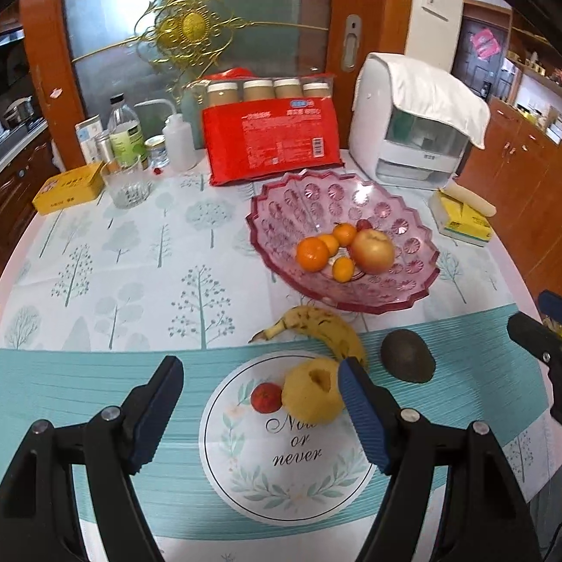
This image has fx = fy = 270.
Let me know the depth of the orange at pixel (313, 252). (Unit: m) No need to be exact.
0.34 meters
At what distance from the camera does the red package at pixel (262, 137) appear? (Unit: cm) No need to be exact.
43 centimeters
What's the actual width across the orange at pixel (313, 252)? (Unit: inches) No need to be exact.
2 inches
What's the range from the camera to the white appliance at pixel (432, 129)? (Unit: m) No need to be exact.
0.39 meters
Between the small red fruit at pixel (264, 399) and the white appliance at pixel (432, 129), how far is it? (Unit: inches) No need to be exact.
23 inches
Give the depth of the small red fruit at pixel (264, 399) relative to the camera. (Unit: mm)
253 millimeters
